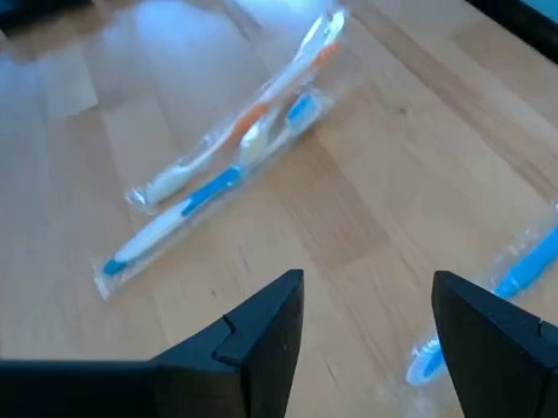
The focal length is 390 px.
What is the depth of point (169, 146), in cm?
29.6
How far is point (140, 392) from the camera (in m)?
0.035
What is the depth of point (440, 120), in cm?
27.5
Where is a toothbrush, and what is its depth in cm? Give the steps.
Position in the image: (138, 252)
Edge pixels: (96, 283), (318, 94)
Span in pixels = √((318 − 96)² + (283 − 94)²) = 292 px
True span ≈ 19.5 cm
Distance = focal length × true span / span in pixels = 390 × 19.5 / 292 = 26.0 cm
